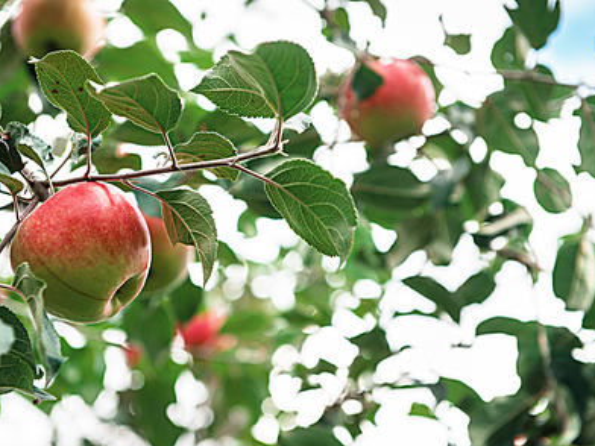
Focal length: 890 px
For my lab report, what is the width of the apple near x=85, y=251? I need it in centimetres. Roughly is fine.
7 centimetres
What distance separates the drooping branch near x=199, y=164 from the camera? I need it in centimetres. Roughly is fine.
46 centimetres
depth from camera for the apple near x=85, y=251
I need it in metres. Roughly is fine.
0.47 metres
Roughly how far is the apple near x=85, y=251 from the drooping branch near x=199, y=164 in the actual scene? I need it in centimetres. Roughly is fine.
8 centimetres
